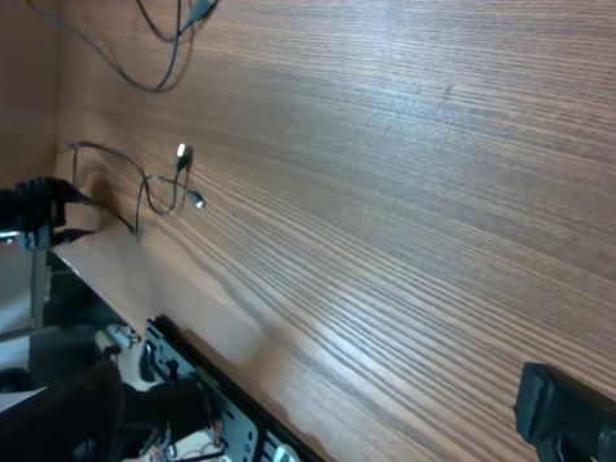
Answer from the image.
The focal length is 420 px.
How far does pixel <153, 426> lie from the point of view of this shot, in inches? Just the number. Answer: 16
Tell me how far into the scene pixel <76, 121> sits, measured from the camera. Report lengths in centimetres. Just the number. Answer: 72
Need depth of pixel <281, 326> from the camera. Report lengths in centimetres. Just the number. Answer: 43
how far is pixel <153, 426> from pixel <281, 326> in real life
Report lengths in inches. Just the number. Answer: 6
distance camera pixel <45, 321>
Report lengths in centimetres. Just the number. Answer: 227
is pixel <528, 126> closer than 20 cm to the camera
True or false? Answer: False.
